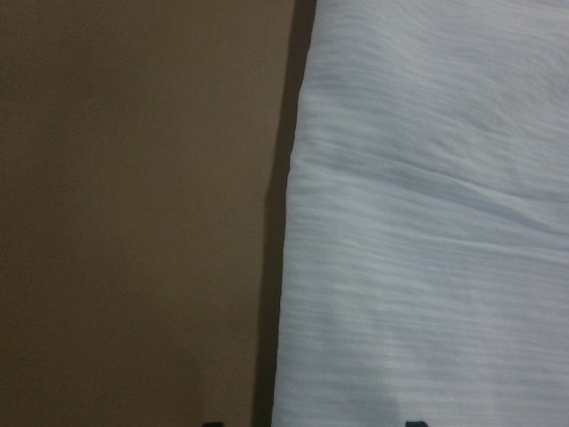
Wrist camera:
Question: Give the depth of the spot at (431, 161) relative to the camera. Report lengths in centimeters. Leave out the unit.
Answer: 19.5

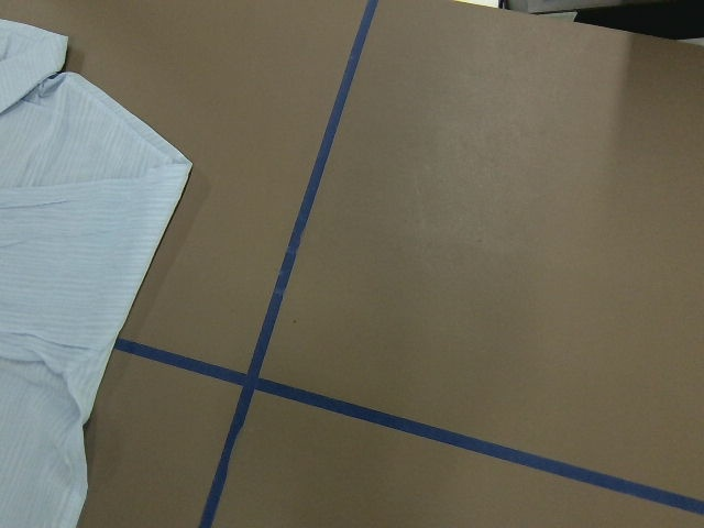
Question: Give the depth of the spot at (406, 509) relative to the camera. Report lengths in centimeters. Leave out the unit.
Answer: 39.0

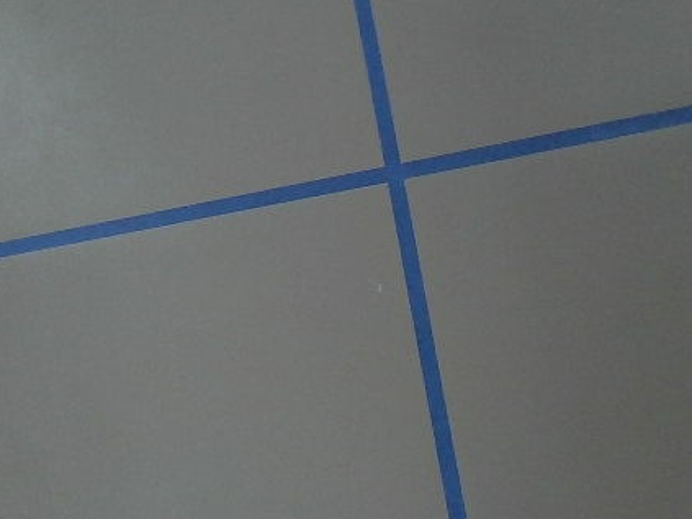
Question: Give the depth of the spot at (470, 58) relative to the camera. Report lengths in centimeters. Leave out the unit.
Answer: 46.4

